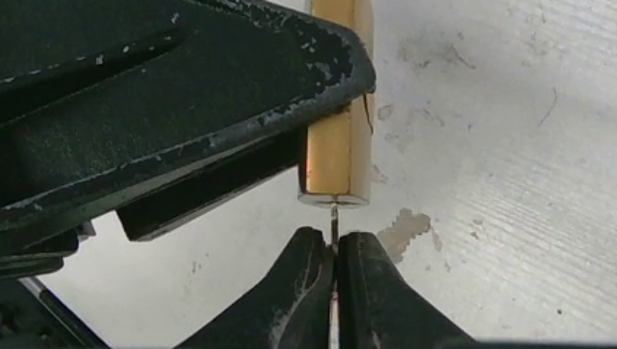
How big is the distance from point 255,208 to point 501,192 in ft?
0.514

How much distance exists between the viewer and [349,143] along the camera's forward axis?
0.125 metres

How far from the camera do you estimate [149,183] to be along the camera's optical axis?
118mm

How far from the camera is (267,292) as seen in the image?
100 mm

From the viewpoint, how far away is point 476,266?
0.303m

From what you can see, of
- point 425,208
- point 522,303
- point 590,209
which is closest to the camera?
point 590,209

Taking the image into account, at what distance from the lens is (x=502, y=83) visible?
0.935 ft

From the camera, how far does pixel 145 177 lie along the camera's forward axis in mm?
114

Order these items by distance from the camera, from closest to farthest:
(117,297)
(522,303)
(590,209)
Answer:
(590,209)
(522,303)
(117,297)

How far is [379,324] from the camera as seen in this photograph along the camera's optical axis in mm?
86

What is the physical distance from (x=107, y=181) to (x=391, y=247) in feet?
0.774

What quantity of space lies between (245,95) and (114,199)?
1.19 inches

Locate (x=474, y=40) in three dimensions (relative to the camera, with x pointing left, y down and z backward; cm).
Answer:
(-7.8, -6.3, -29.1)

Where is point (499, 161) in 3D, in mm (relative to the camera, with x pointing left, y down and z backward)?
(-89, -6, -290)

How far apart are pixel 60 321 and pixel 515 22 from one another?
16.89 inches

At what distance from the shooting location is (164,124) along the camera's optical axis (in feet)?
0.391

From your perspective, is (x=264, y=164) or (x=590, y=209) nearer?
(x=264, y=164)

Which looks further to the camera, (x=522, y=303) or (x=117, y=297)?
(x=117, y=297)

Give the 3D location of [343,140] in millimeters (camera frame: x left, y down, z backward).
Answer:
(-7, -7, -124)

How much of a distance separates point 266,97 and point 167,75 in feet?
0.063

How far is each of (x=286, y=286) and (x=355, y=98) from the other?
40 millimetres

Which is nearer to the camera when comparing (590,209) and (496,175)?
(590,209)

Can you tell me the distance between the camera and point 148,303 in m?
0.464
